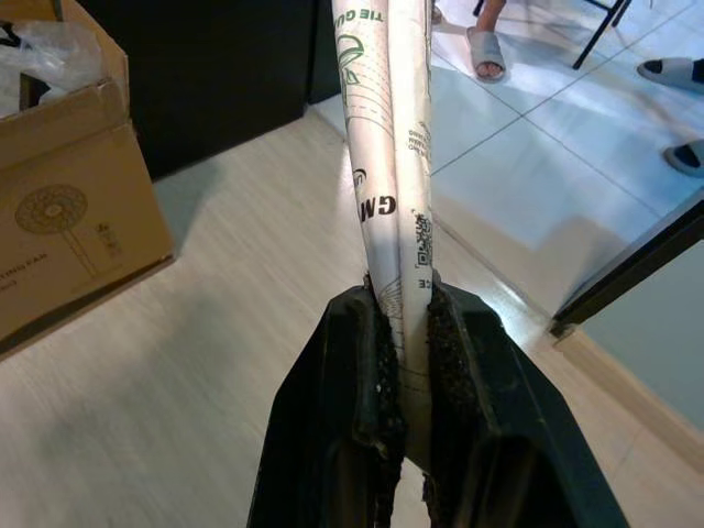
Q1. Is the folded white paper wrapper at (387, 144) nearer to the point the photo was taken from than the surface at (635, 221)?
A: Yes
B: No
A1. A: Yes

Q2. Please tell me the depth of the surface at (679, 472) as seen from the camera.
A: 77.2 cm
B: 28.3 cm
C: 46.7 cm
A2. A: 77.2 cm

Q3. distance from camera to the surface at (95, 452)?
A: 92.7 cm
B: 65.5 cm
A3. B: 65.5 cm

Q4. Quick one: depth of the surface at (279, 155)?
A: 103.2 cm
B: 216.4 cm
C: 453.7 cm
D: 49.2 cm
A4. A: 103.2 cm

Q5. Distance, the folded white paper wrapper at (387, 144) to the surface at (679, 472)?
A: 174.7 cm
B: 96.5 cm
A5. B: 96.5 cm

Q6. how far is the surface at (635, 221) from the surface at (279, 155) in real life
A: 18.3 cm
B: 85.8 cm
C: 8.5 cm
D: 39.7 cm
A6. B: 85.8 cm

